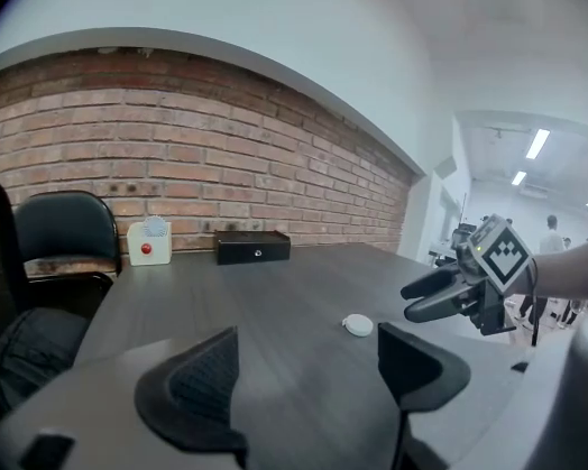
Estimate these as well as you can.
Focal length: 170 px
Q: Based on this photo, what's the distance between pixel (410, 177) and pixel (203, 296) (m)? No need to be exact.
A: Around 1.74 metres, point to point.
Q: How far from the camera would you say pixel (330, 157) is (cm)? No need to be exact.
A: Roughly 80 centimetres.
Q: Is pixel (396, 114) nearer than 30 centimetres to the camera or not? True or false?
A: false
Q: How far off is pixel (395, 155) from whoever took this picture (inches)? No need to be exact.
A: Pixel (395, 155) sits about 41 inches away.
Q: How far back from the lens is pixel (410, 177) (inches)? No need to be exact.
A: Maybe 52 inches.
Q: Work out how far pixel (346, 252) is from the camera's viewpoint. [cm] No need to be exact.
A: 78 centimetres, roughly.
